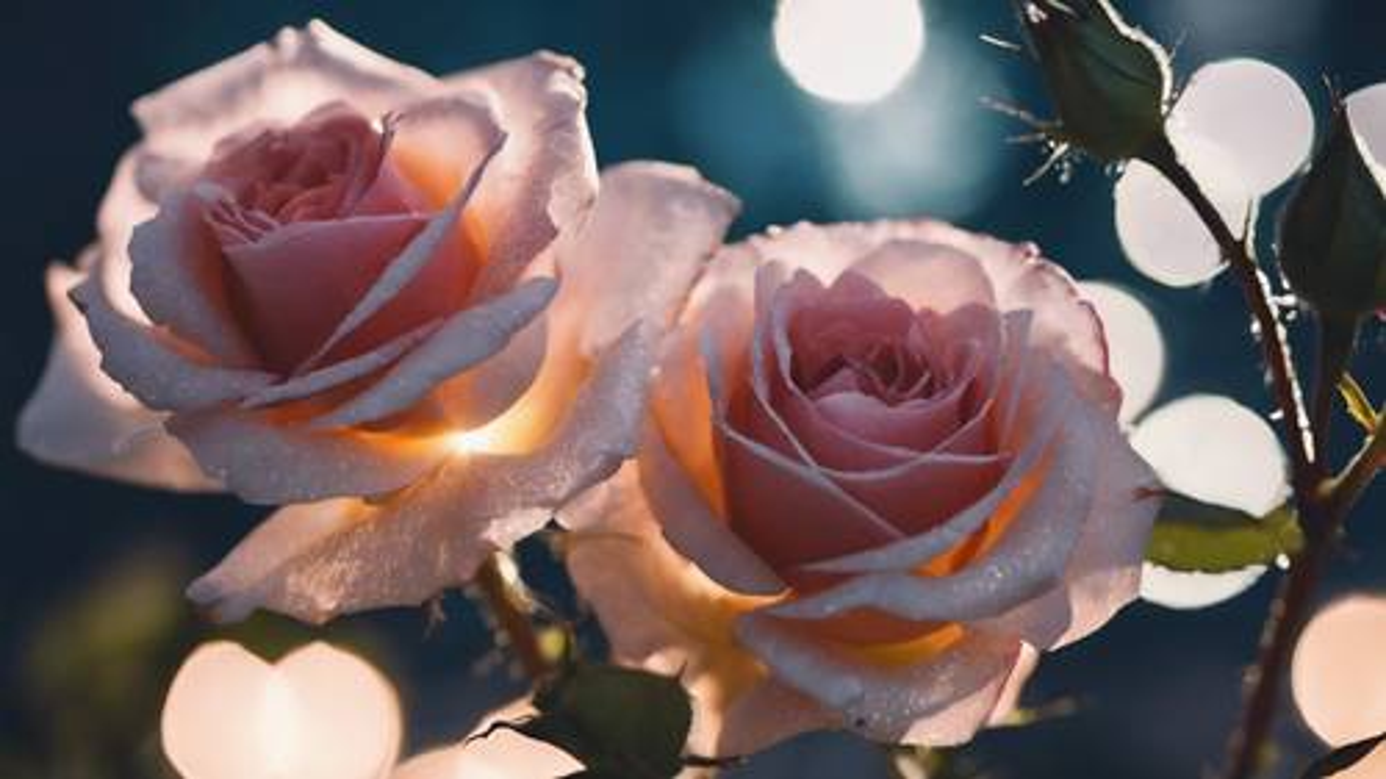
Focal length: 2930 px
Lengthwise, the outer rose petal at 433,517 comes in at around 0.06 m.
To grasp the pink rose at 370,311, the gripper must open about 0.09 m.
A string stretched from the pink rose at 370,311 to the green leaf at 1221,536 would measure 0.11 m.
